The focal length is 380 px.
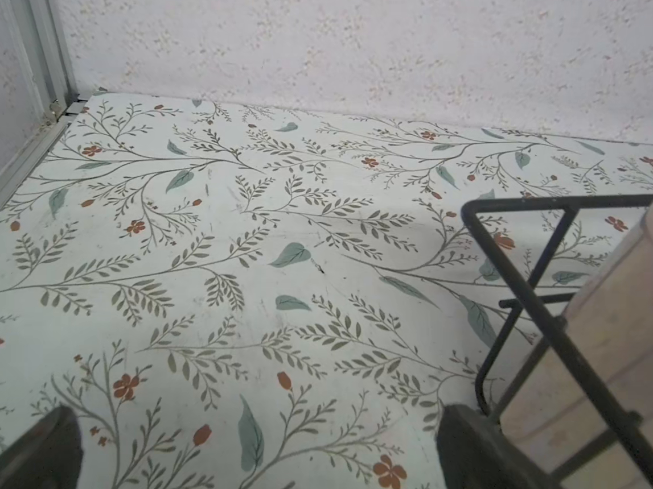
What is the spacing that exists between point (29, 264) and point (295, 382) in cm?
18.7

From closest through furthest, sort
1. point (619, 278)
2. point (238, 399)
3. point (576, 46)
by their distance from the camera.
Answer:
point (619, 278) < point (238, 399) < point (576, 46)

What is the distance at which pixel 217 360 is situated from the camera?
0.216 m

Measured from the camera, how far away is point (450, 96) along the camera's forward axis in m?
0.475

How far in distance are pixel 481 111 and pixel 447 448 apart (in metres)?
0.465

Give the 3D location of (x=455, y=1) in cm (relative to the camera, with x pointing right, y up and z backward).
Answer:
(13.0, 23.8, -40.3)

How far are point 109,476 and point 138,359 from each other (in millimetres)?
54

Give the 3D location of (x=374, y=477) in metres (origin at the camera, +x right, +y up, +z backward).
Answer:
(0.020, -0.103, -0.198)

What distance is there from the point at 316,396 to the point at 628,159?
43.7cm

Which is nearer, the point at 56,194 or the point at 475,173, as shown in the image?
the point at 56,194

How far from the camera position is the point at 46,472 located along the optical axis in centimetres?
7.4

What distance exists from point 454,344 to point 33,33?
473 mm

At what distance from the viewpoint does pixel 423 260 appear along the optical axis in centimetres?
30.1

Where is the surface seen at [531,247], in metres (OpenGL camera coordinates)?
(0.158, 0.000, -0.334)

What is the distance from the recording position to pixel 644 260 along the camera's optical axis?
0.447ft

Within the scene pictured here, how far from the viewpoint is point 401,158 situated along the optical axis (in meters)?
0.389

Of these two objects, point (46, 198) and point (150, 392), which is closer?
point (150, 392)

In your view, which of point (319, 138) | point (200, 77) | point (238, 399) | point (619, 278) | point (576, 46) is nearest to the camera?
point (619, 278)

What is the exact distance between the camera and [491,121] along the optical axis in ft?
1.648

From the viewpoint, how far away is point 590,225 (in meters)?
0.367

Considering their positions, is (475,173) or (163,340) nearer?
(163,340)

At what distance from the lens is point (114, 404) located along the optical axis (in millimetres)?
189

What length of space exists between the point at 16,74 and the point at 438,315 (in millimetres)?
456
